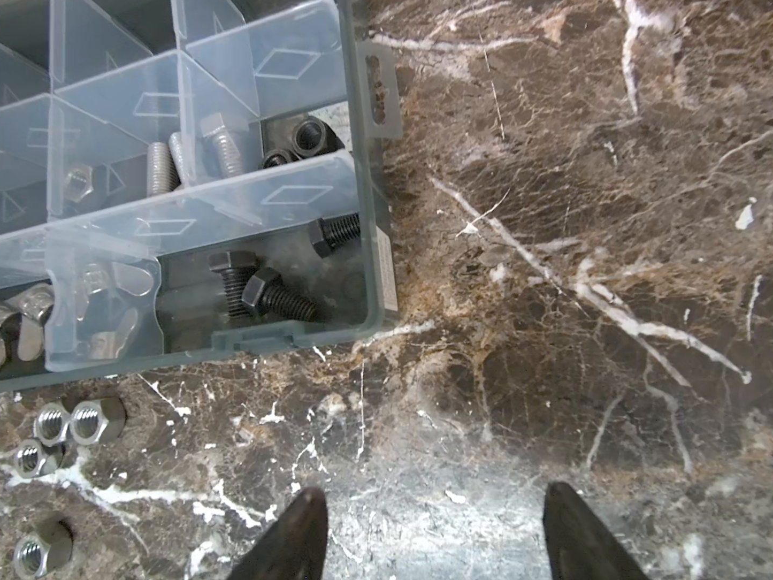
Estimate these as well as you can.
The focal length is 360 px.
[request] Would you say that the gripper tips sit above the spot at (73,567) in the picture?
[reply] yes
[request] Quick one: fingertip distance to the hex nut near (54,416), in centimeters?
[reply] about 25.8 centimeters
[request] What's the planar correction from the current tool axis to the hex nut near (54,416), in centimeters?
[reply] 22.7 centimeters left / 6.8 centimeters down
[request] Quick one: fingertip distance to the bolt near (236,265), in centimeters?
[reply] about 15.2 centimeters
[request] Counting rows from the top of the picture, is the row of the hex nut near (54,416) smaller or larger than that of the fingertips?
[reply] smaller
